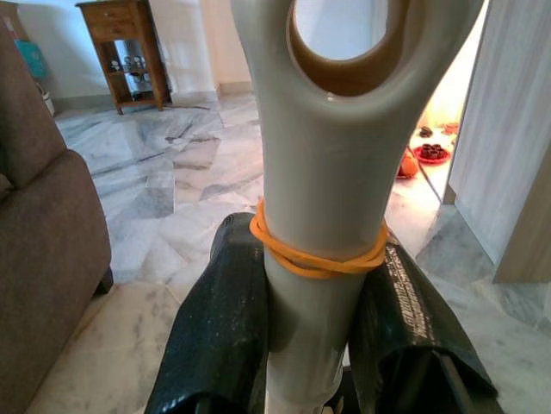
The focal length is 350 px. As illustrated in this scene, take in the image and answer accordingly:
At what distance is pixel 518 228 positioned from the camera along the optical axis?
0.856 meters

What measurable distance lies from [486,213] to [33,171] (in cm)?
118.5

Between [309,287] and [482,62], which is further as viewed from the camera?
[482,62]

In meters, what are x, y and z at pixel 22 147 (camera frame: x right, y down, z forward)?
(-0.575, -0.131, 0.787)

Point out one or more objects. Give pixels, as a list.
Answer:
- pale broom handle (331, 173)

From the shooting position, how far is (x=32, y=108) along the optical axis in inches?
31.74

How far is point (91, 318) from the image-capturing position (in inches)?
39.77

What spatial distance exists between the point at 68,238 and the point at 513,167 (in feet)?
3.621

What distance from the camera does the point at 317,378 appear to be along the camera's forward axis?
0.087 meters

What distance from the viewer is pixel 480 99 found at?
0.999m

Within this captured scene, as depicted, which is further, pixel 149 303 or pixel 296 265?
pixel 149 303

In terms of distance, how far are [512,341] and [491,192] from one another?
386 mm

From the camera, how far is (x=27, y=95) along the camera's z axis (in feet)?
2.625

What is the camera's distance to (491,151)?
3.136 ft

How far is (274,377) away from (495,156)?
3.430 feet

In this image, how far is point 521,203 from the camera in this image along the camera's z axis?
833 millimetres

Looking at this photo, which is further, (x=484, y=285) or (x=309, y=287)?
(x=484, y=285)

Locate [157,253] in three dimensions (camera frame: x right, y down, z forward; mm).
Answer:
(-420, 167, 1226)
